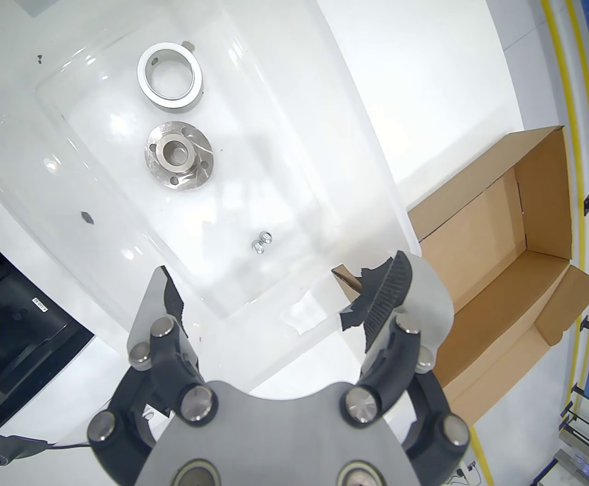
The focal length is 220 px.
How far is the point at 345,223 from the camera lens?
26.5cm

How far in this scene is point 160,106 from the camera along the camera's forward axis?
0.180 m

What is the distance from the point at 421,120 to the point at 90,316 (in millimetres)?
427

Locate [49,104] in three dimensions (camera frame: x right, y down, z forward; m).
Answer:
(-0.193, -0.119, 0.168)

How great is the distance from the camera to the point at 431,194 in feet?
0.945

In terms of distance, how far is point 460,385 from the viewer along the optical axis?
1.303ft

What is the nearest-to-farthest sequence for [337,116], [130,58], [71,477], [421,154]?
1. [130,58]
2. [337,116]
3. [421,154]
4. [71,477]

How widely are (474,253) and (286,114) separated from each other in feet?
1.129

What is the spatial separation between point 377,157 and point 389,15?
0.160 metres

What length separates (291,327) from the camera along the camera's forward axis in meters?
0.278

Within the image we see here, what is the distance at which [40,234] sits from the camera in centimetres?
18.8

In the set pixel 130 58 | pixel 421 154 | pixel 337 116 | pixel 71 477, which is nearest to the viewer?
pixel 130 58

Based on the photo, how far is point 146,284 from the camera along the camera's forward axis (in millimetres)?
221

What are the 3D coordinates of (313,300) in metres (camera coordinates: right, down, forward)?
(0.037, 0.069, 0.277)

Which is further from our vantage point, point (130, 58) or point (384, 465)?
point (130, 58)

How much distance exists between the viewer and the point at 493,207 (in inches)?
12.25

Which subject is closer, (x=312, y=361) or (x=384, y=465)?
(x=384, y=465)

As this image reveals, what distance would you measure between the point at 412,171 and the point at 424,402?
0.904ft

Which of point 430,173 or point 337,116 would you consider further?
point 430,173

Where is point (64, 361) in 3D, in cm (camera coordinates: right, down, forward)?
(-49.6, 25.9, 48.9)

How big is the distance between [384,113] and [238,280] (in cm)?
25.6

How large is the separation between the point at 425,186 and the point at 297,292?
8.66 inches

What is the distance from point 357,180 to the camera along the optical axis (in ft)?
0.841
